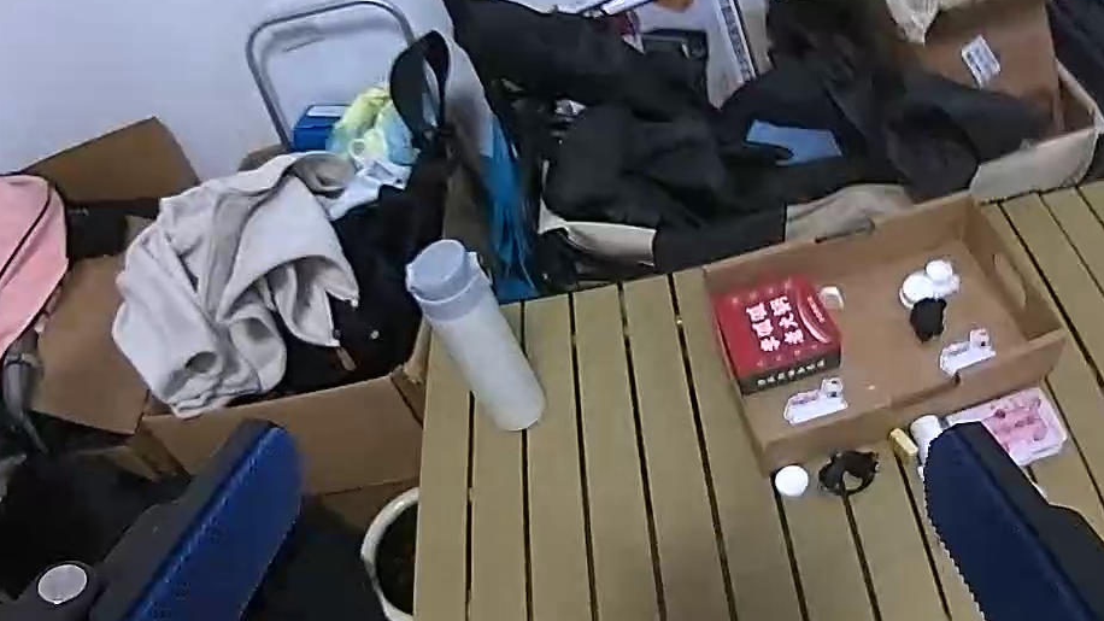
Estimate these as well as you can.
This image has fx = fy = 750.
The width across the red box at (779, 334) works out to 10.8 centimetres.
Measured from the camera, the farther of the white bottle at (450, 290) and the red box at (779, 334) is the red box.
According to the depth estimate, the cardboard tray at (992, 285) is 70.7 centimetres from the camera.
